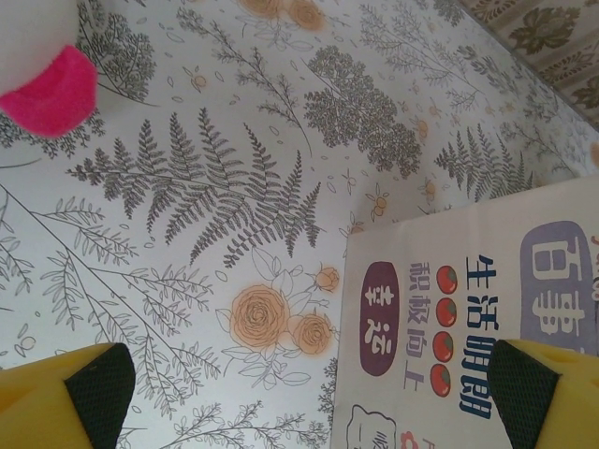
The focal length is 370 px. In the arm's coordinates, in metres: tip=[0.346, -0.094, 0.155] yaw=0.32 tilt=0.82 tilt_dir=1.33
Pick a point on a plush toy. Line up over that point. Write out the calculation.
Plush toy: pixel (47, 77)
Spot straight below the gripper: (189, 330)
Offset right in the picture: about -0.076 m
Offset up in the picture: about 0.110 m
Picture right, in the arm's axes = (cos(yaw), sin(yaw)) = (cos(0.32), sin(0.32)) = (0.949, 0.315)
Picture up, in the arm's axes = (-sin(yaw), cos(yaw)) = (-0.315, 0.949)
Move = offset right * picture right + offset up * picture up = -0.076 * (0.949, 0.315) + 0.110 * (-0.315, 0.949) = (-0.107, 0.080) m
New position = tip + move = (0.346, -0.094) + (-0.107, 0.080) = (0.239, -0.014) m
Length of the move = sqrt((-0.107)^2 + 0.080^2) = 0.134 m
Lined up before the move (within 0.02 m)? 0.134 >= 0.02, so no
